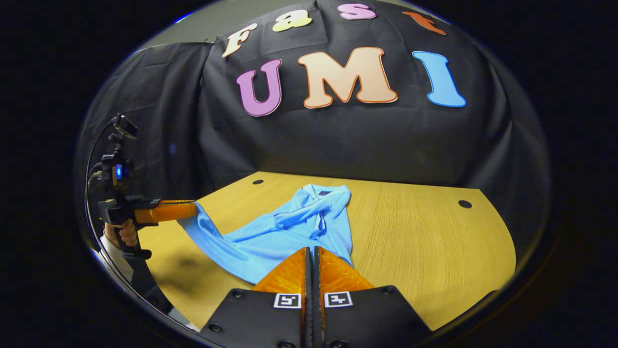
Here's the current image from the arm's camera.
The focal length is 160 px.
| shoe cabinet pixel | No shoe cabinet in view |
| the surface at (347, 111) camera range | 54 cm |
| viewer distance to the shirt | 35 cm |
